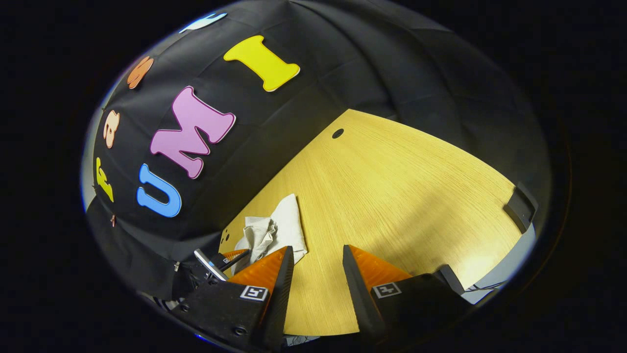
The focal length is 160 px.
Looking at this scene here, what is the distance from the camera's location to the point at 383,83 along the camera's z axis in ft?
1.658

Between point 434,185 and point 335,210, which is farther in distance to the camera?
point 335,210

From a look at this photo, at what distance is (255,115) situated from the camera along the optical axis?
534 millimetres

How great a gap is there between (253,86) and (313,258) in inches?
25.36

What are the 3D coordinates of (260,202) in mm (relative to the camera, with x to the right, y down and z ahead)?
(-243, 111, 676)

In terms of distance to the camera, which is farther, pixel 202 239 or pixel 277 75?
pixel 202 239

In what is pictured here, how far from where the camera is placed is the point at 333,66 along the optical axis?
47.6cm

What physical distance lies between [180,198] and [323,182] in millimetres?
713

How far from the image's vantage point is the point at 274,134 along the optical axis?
24.08 inches

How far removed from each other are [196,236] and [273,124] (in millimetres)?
879

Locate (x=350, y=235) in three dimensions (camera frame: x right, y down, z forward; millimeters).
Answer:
(70, 117, 278)

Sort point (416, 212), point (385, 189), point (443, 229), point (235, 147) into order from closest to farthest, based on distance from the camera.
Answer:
1. point (443, 229)
2. point (416, 212)
3. point (385, 189)
4. point (235, 147)

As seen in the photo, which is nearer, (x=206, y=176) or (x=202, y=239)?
(x=206, y=176)

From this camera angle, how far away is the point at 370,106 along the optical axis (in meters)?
0.612

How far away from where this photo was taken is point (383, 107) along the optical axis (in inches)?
23.54

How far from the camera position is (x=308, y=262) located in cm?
30.0

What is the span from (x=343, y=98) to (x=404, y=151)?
445 millimetres

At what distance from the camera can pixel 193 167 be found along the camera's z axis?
53.7 centimetres

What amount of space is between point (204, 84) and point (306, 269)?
740 mm

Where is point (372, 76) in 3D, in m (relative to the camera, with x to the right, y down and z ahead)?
(0.248, -0.507, 0.507)

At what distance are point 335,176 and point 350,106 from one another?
1.426ft

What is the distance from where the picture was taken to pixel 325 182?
17.46 inches

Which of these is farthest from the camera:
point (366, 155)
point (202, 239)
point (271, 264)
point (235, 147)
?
point (202, 239)
